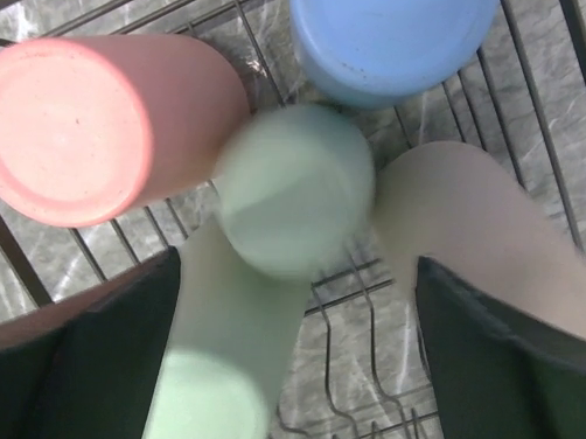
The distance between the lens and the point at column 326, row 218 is 171 millimetres.
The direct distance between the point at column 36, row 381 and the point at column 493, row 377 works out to 80 millimetres.
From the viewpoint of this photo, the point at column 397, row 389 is 346 millimetres away.
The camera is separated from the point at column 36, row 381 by 77 millimetres.
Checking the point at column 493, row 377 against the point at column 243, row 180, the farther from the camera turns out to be the point at column 243, row 180.
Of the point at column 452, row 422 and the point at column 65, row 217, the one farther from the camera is the point at column 65, row 217.
